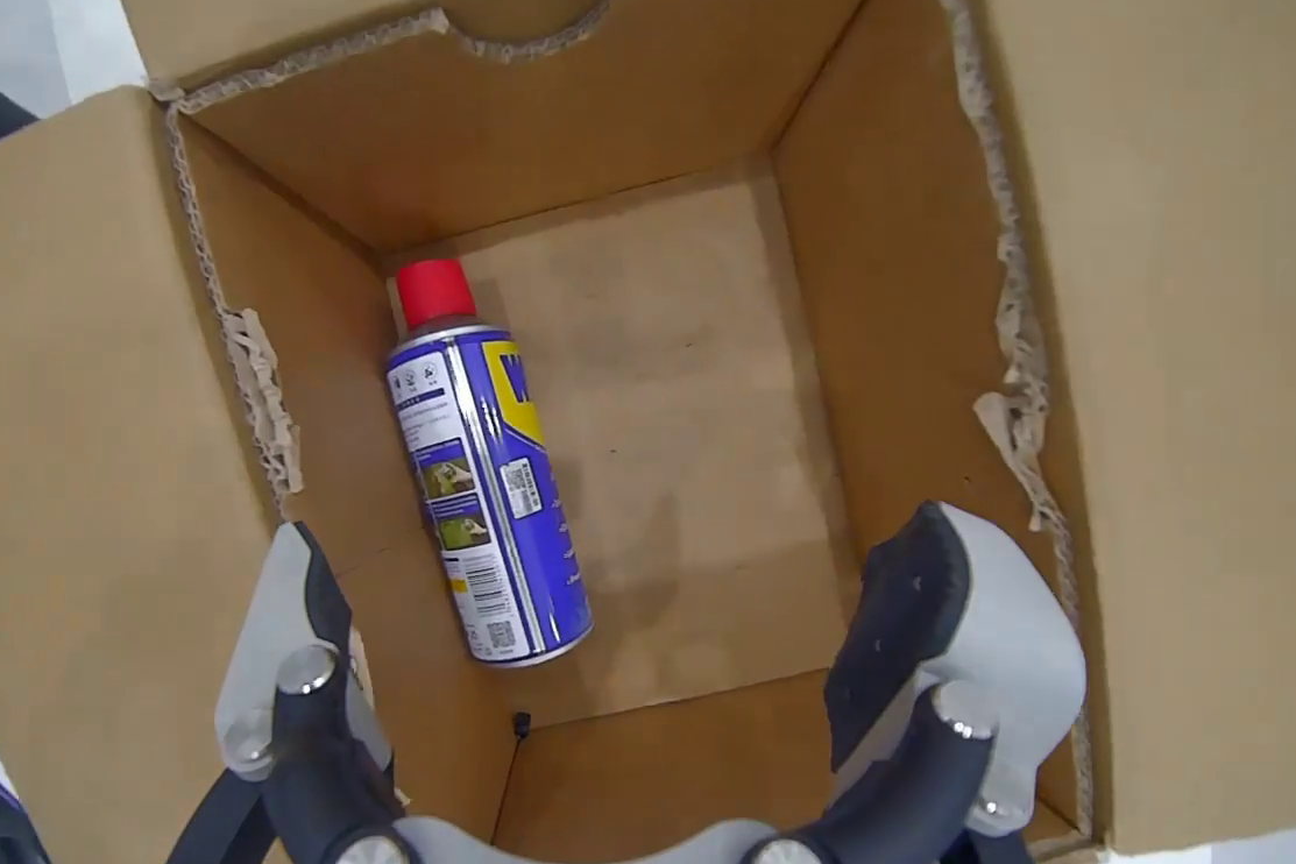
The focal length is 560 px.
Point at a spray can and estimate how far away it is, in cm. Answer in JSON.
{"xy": [489, 487], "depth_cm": 24.9}
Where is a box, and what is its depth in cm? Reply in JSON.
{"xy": [601, 101], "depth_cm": 20.3}
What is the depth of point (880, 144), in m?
0.190
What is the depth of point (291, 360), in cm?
18.5
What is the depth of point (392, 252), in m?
0.292
